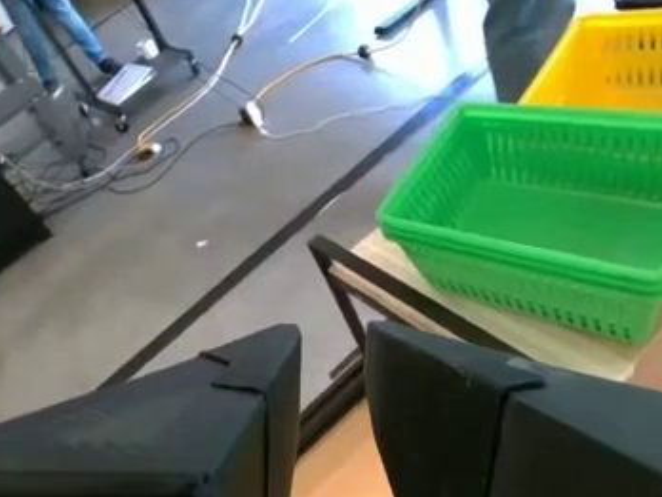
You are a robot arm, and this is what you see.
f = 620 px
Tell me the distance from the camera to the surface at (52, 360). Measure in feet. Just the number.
5.7
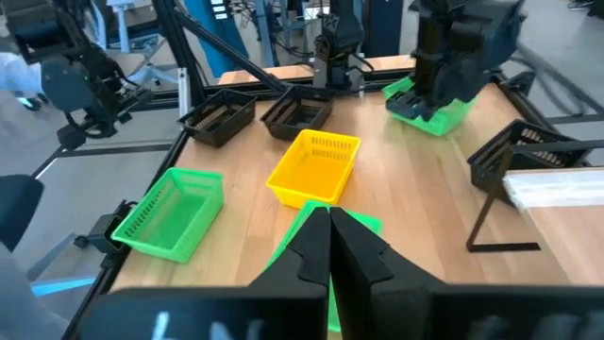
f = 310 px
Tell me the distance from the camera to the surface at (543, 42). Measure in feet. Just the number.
8.0
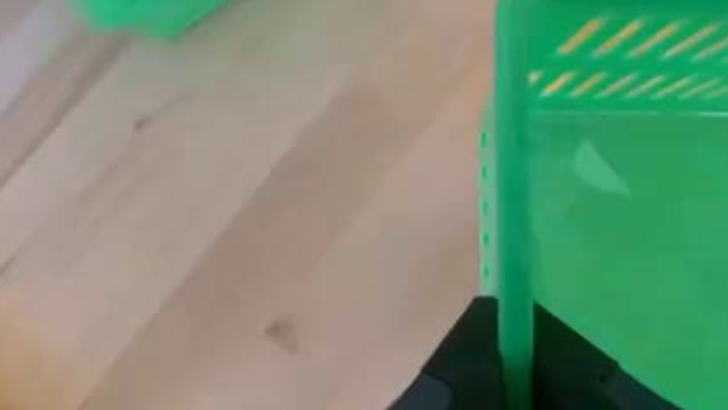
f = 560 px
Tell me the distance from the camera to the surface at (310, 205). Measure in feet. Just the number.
1.0
